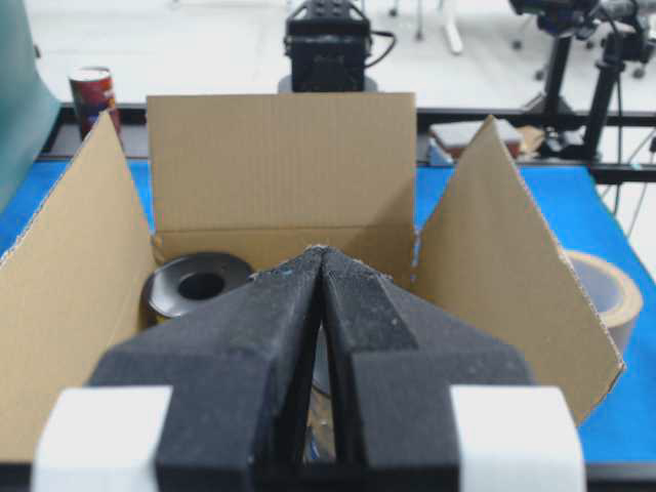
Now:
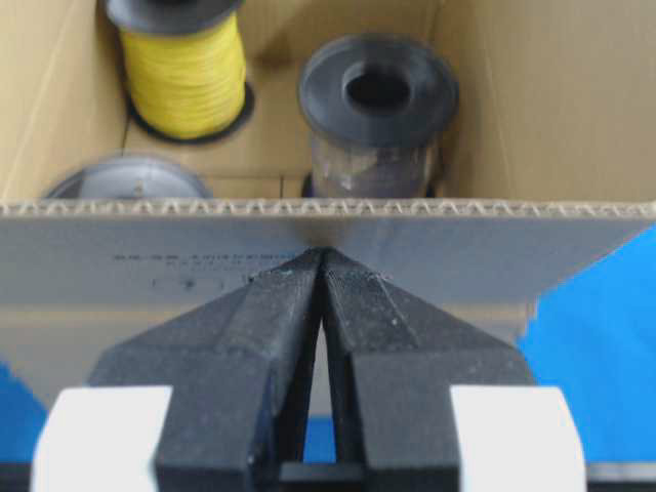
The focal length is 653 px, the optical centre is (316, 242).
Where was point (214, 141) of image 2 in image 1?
hidden
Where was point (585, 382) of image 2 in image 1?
out of view
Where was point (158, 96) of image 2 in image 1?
hidden
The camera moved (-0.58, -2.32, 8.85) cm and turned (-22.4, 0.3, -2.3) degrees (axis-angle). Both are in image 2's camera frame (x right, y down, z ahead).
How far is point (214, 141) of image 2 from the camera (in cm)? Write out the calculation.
Same point in image 1: hidden, so can't triangulate
Estimated depth ≈ 40.9 cm
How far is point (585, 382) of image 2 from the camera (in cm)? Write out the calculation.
Same point in image 1: out of view, so can't triangulate
Estimated depth ≈ 30.8 cm
